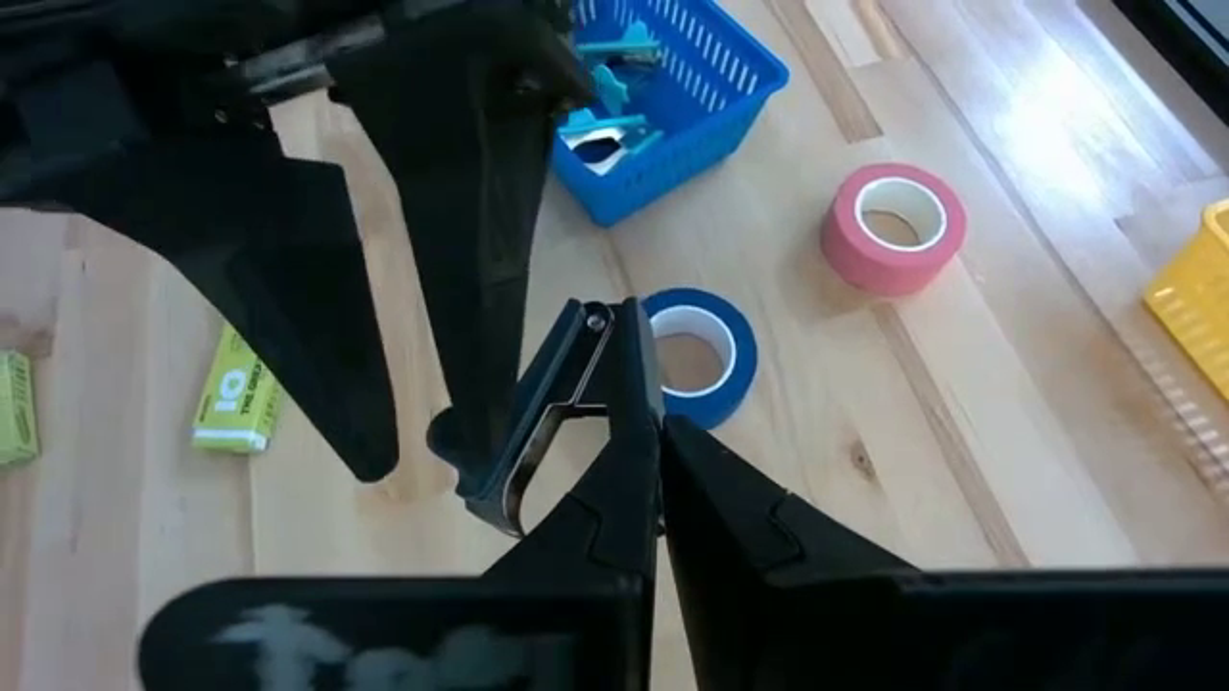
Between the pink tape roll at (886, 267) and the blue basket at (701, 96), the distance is 130 mm.
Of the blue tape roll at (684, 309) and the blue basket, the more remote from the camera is the blue basket.
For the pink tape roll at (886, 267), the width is 57 mm.
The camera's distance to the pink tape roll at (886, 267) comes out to 286 mm.
